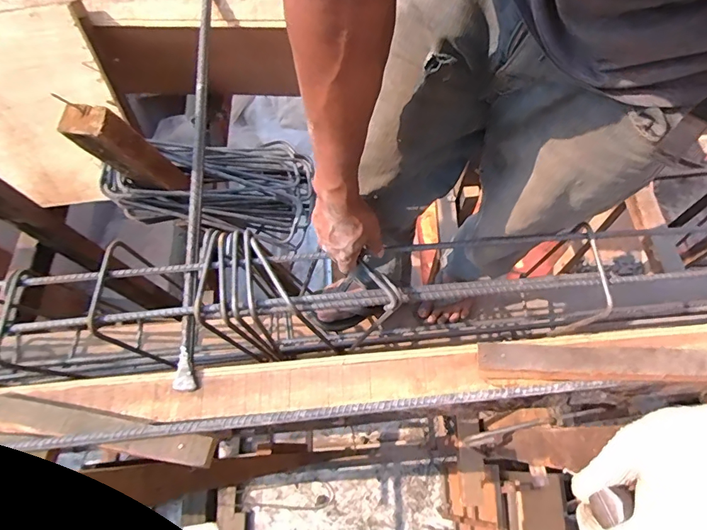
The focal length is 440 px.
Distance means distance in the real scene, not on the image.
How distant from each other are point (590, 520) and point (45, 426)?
636 mm

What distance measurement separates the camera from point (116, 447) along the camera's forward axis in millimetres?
587

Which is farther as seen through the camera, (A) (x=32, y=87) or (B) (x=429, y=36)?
(A) (x=32, y=87)

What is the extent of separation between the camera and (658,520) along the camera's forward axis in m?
0.27

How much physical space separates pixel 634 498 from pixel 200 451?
0.49m

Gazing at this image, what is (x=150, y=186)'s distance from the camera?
844mm

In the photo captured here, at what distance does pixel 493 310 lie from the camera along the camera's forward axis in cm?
103.1

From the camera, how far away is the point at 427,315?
1017mm

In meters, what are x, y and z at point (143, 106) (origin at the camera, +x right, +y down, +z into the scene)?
(-1.134, -0.867, 2.518)

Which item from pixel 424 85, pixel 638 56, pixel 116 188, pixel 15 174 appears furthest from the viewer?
pixel 15 174

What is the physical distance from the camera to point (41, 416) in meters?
0.61

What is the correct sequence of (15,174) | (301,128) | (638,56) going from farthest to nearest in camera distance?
(301,128) > (15,174) > (638,56)

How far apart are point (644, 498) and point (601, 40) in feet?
1.15

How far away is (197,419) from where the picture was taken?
59.4 centimetres

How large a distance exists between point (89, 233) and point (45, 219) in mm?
1424

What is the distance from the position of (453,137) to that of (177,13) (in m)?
0.68

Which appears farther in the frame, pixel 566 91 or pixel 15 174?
pixel 15 174

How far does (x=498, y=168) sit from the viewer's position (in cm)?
59.7

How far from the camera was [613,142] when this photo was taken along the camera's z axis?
17.18 inches

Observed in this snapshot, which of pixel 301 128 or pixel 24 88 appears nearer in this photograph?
pixel 24 88

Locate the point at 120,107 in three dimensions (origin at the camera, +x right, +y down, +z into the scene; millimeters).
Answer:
(-500, -342, 1003)

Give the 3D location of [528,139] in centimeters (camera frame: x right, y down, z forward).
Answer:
(20.8, -14.9, 50.4)

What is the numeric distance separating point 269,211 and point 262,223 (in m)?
0.03
